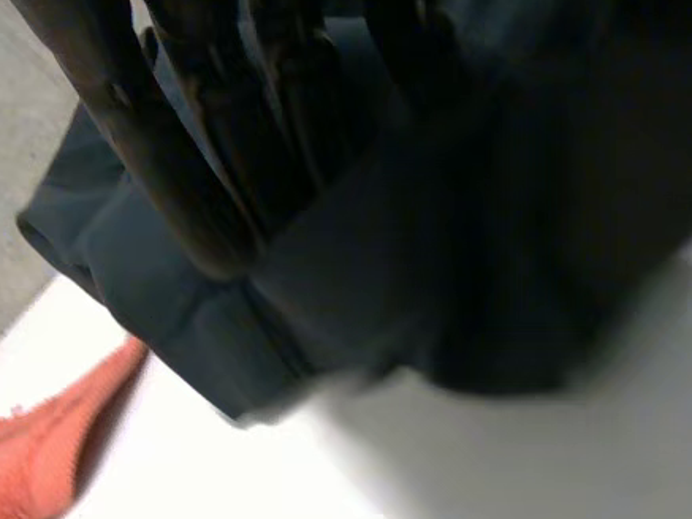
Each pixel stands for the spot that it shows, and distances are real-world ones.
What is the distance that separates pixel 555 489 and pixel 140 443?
16.7cm

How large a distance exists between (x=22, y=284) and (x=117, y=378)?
16.29 inches

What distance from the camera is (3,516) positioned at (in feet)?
0.742

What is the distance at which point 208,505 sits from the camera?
182mm

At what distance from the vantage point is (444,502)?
13.0cm

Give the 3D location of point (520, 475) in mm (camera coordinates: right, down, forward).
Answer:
(36, 44, 123)

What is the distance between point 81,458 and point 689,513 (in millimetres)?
229

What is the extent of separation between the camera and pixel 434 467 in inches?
5.42

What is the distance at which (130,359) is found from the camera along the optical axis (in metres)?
0.278

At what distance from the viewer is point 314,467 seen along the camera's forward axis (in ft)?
0.537

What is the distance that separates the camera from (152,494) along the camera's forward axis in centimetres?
20.5

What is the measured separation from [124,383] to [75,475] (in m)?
0.042

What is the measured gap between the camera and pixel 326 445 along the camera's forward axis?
6.54 inches

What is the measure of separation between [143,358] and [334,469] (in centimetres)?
14.8

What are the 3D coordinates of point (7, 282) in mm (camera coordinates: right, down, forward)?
(-325, 23, 616)

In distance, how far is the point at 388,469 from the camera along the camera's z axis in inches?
5.74

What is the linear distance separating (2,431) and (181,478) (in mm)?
146

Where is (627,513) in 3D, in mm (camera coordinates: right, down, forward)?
(50, 45, 104)

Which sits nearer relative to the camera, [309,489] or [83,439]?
[309,489]
